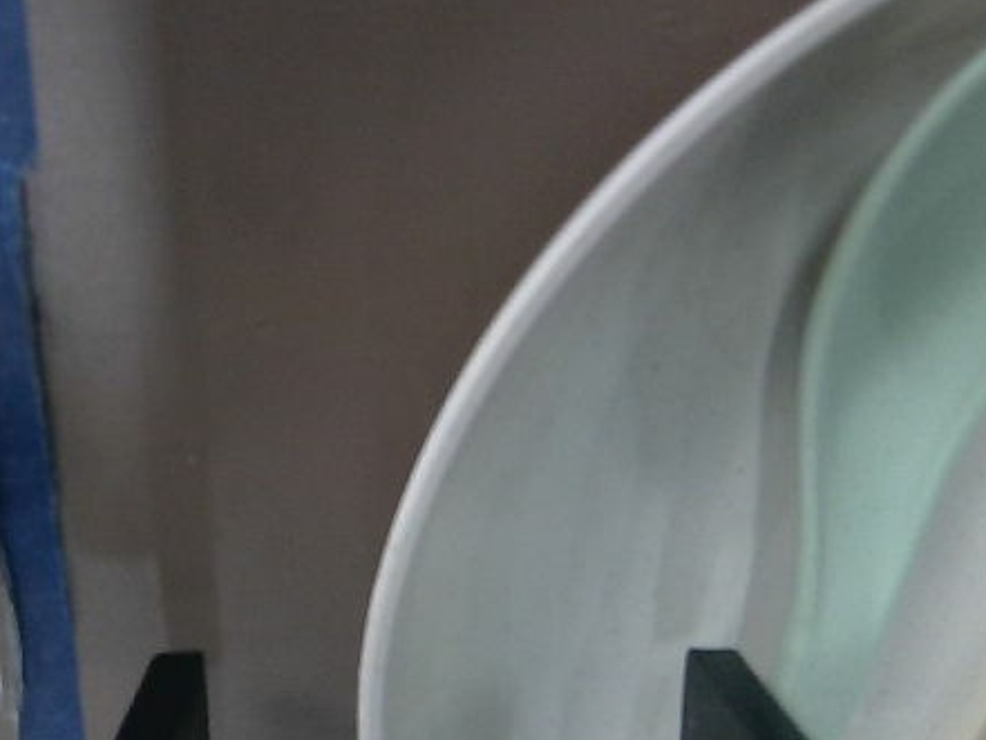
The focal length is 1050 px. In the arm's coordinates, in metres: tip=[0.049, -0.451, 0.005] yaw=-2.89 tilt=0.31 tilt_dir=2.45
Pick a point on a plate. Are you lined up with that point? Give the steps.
Plate: pixel (577, 644)
Going straight down, the gripper lands at: (437, 667)
Offset right in the image ≈ 0.024 m
Offset up in the image ≈ 0.000 m
Image right, in the arm's axes = (cos(yaw), sin(yaw)) = (cos(-2.89), sin(-2.89)) = (-0.969, -0.249)
Image up, in the arm's axes = (-sin(yaw), cos(yaw)) = (0.249, -0.969)
Move = offset right · image right + offset up · image up = 0.024 · (-0.969, -0.249) + 0.000 · (0.249, -0.969) = (-0.023, -0.006) m
Goal = tip + move = (0.049, -0.451) + (-0.023, -0.006) = (0.026, -0.457) m
Distance to move = √((-0.023)² + (-0.006)²) = 0.024 m
Lined up (within 0.02 m)? 0.024 ≥ 0.02, so no
